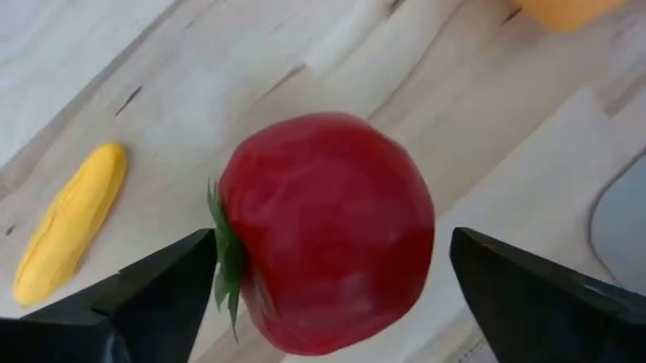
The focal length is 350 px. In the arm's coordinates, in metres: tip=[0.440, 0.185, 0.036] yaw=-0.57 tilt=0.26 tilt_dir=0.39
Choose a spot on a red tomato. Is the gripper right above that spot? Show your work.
Red tomato: at (324, 230)
Spot straight below the gripper: (334, 246)
Offset right in the image ~ -0.009 m
Offset up in the image ~ 0.013 m
Image right, in the arm's axes = (cos(yaw), sin(yaw)) = (cos(-0.57), sin(-0.57)) = (0.842, -0.540)
Image up, in the arm's axes = (-sin(yaw), cos(yaw)) = (0.540, 0.842)
Move = offset right * image right + offset up * image up = -0.009 * (0.842, -0.540) + 0.013 * (0.540, 0.842) = (-0.001, 0.016) m
New position = tip + move = (0.440, 0.185) + (-0.001, 0.016) = (0.439, 0.201) m
Length of the move = sqrt((-0.001)**2 + 0.016**2) = 0.016 m
Lined up (within 0.02 m)? 0.016 < 0.02, so yes
